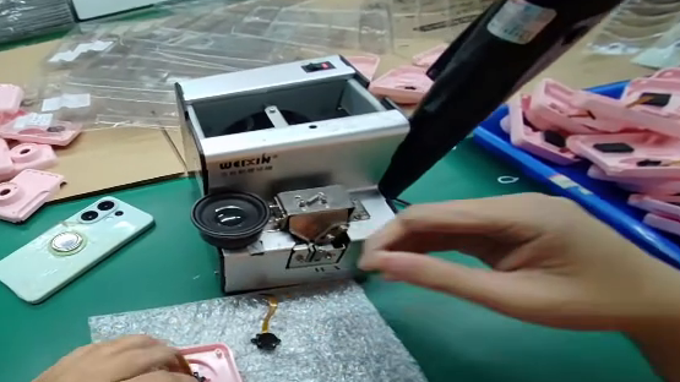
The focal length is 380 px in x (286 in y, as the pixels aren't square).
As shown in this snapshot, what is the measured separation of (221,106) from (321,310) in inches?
8.66

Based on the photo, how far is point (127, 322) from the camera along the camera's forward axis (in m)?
0.246

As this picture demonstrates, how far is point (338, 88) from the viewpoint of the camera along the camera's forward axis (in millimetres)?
337

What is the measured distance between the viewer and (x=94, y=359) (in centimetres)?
17.2

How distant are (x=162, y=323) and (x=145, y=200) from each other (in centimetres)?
19.0

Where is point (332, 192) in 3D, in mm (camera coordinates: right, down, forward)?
(-5, 1, 281)

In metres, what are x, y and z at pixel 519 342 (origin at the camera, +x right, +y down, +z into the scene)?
(0.126, 0.151, 0.347)

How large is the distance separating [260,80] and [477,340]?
0.303 m

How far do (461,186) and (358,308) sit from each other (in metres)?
0.269

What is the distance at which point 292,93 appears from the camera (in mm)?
321

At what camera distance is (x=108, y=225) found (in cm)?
32.9

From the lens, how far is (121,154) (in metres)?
0.447

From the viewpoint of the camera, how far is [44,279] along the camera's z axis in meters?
0.260

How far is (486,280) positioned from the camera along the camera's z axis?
0.697 feet

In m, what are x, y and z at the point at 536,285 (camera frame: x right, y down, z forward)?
(0.079, 0.057, 0.214)

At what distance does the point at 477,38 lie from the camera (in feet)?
0.818
